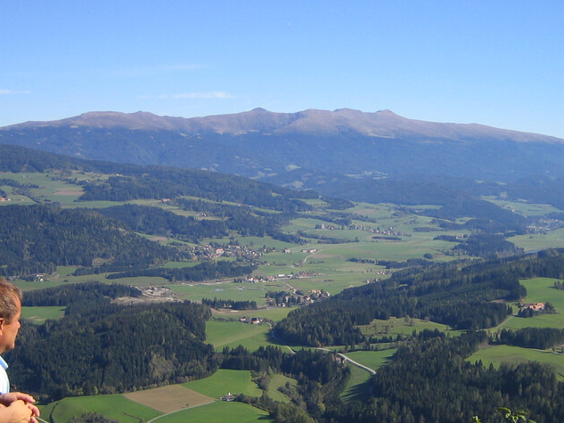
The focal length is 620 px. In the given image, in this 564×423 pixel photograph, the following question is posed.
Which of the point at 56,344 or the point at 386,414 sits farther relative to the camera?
the point at 56,344

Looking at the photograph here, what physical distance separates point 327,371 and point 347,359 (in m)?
4.16

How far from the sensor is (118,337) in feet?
173

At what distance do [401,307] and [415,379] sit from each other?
83.8ft

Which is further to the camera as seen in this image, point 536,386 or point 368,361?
point 368,361

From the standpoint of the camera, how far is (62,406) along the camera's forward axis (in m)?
39.6

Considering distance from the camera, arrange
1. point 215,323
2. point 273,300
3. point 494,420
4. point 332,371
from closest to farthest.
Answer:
1. point 494,420
2. point 332,371
3. point 215,323
4. point 273,300

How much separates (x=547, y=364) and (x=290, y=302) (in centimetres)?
3472

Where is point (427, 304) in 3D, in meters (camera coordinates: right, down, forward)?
(15.89, 10.25, 68.50)

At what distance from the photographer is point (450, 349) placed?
4787cm

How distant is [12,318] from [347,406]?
125ft

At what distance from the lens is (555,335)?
4927cm

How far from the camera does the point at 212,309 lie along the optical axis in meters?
67.1

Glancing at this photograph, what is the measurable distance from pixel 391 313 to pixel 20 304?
62.8m

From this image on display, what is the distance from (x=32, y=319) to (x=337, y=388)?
33.6 metres

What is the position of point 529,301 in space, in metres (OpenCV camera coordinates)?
(24.38, 8.96, 62.08)

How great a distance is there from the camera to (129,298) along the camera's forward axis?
72239 millimetres

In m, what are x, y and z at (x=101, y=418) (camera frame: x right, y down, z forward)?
(-10.87, 12.42, 36.11)

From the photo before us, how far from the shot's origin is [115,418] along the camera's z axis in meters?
36.3

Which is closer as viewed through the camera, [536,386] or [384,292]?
[536,386]

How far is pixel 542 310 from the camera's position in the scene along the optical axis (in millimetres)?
58550

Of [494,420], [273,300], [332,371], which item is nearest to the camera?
[494,420]

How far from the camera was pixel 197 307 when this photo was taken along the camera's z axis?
62.6m
